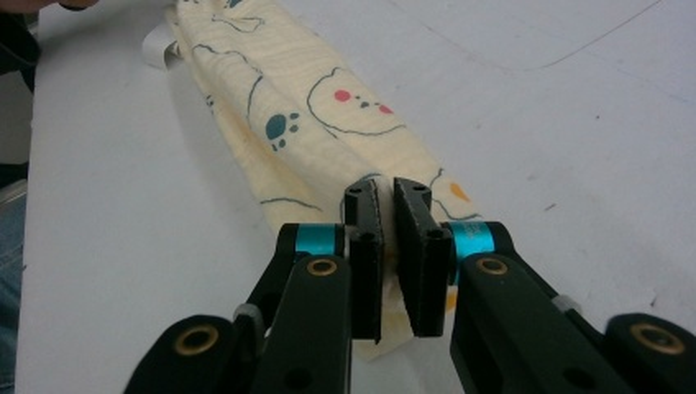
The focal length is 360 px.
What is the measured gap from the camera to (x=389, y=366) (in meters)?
0.119

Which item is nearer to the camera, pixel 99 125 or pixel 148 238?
pixel 148 238

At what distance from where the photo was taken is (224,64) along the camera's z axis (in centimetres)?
19.8

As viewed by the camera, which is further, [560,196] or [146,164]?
[146,164]

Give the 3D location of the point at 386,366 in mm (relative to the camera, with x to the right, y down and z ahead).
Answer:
(13, 57, 119)

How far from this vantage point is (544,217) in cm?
13.4

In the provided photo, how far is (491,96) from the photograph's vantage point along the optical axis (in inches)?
6.75

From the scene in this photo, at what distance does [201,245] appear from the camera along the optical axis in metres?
0.164

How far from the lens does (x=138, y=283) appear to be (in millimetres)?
162

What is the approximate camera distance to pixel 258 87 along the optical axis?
0.584 feet

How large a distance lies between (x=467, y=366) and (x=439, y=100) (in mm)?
138

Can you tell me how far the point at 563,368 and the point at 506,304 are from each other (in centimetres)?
1.3

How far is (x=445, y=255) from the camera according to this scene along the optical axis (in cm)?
7.6

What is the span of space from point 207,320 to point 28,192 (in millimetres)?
243

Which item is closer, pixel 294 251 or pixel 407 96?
pixel 294 251

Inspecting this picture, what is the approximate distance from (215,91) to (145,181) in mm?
65

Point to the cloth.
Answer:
[288, 107]

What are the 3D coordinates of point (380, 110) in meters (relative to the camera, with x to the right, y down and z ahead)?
(0.016, -0.042, 0.172)
